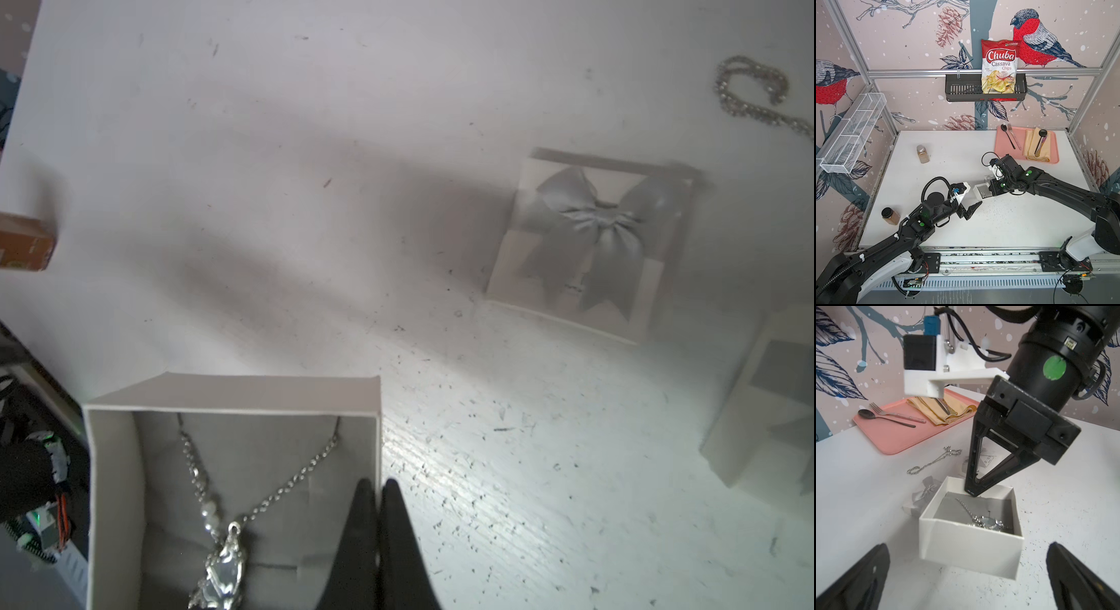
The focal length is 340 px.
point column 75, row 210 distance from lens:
32.0cm
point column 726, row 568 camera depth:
17.8cm
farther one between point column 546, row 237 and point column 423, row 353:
point column 423, row 353
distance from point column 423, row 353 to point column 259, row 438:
13.4cm
